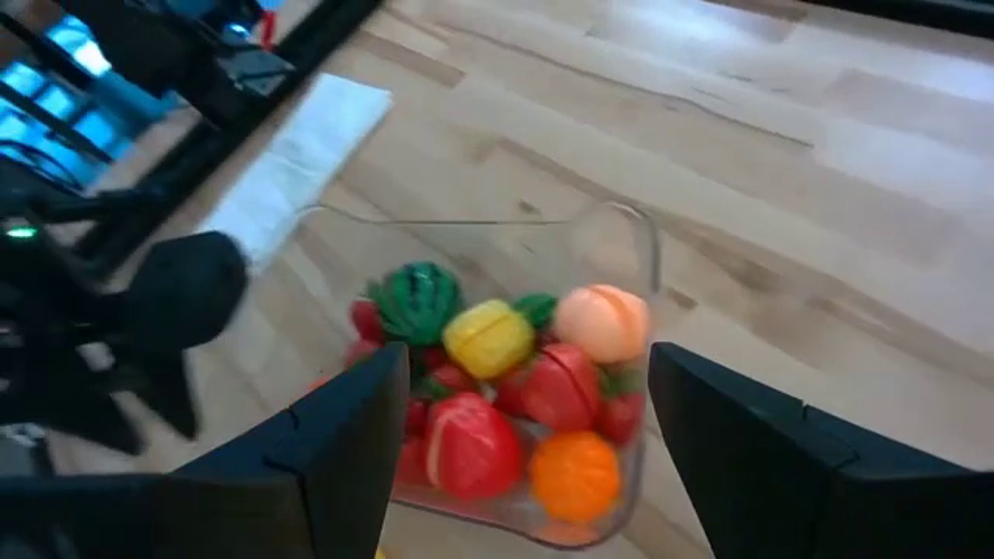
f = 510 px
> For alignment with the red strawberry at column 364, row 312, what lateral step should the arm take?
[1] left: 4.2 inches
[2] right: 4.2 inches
[1]
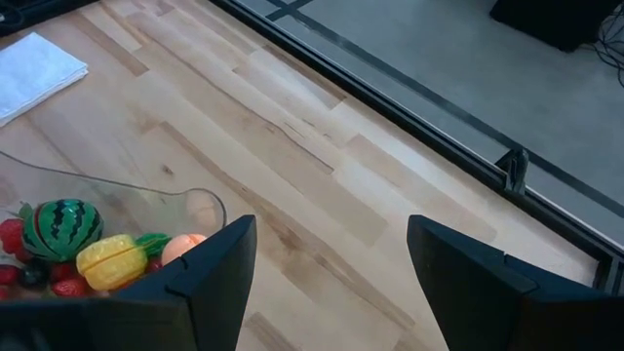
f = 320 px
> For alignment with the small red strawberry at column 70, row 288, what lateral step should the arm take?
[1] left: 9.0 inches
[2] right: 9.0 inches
[1]
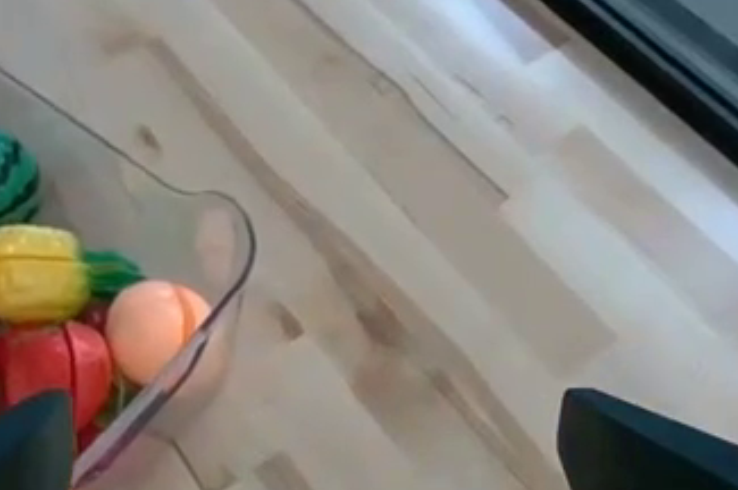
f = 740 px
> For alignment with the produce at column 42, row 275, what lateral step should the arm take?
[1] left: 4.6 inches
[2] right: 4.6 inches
[1]
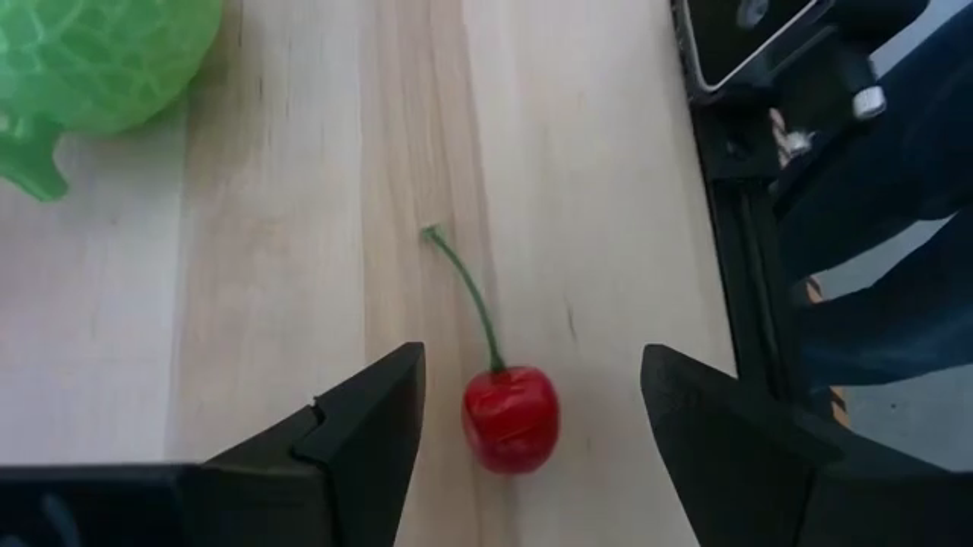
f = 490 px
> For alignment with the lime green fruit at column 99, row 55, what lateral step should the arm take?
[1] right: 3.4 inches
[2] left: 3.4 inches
[2]
